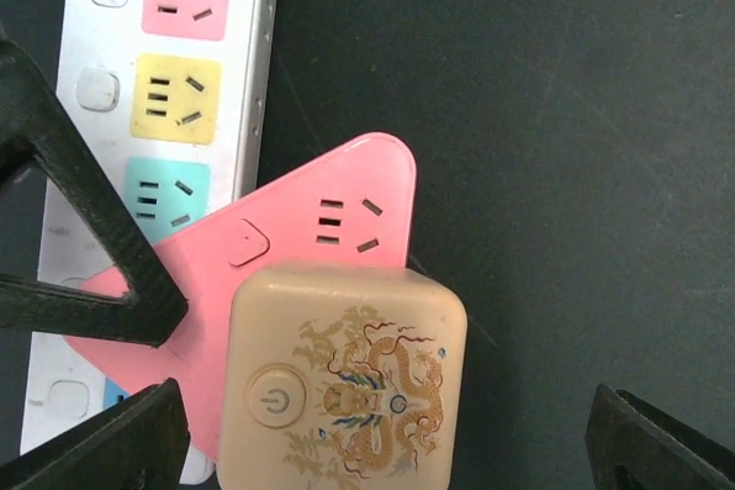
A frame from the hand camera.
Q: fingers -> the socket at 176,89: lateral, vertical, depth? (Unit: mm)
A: left 87 mm / up 45 mm / forward 131 mm
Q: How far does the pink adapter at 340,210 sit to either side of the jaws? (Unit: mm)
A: left 17 mm
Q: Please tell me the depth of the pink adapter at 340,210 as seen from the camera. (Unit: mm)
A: 169 mm
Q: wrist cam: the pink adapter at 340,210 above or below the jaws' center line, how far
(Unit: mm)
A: up 10 mm
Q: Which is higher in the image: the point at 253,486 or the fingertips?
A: the fingertips
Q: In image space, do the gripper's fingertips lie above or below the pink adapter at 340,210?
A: below
